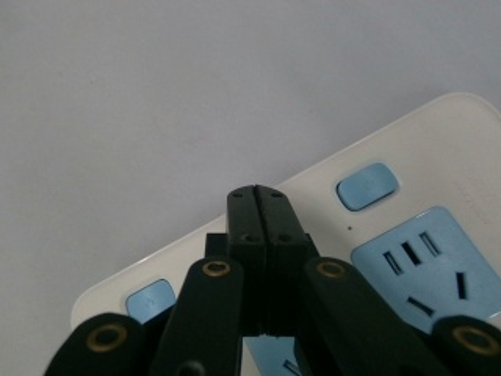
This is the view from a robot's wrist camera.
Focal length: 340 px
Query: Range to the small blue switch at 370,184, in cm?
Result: I'd estimate 11.2 cm.
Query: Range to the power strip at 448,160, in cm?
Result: I'd estimate 10.9 cm.
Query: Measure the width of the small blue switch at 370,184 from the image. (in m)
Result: About 0.011 m across.
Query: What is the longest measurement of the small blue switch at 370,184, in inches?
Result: That's around 0.7 in.
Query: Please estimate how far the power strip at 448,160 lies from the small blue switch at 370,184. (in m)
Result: Estimated: 0.026 m.
